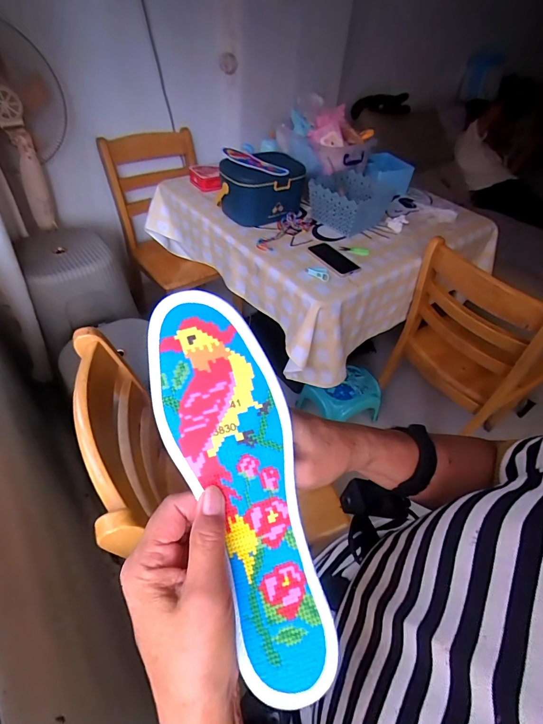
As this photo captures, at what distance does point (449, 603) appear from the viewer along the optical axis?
214mm

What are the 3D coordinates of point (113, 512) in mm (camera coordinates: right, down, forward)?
(-205, 195, 466)

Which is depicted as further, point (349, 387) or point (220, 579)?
point (349, 387)

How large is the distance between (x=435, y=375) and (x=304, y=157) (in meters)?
1.006

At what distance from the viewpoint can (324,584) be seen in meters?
0.366

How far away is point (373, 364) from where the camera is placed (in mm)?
2096

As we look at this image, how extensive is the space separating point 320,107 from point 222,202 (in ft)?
1.979

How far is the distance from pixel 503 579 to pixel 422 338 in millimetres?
1429

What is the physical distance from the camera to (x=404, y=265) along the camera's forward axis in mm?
1133

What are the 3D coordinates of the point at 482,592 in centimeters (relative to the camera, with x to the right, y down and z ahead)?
(12.1, 13.2, 20.6)

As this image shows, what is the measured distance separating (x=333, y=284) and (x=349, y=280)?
53 millimetres

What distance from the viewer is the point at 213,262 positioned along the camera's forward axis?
1290 millimetres

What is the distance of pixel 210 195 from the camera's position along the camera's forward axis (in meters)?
1.407

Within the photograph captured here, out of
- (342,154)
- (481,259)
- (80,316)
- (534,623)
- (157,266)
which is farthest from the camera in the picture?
(157,266)

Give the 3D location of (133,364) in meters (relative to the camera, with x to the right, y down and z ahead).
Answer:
(-0.404, 0.008, 1.051)

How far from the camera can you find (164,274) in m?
1.685

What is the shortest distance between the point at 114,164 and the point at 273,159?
75.7cm

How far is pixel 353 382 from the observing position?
1.613 m

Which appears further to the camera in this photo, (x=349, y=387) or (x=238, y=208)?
(x=349, y=387)

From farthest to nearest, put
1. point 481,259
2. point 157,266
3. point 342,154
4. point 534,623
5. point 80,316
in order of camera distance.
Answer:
point 157,266 > point 481,259 > point 342,154 > point 80,316 > point 534,623

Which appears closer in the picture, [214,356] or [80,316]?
[214,356]

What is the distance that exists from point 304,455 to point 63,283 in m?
1.110

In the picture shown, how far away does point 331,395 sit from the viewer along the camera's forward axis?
1.549m
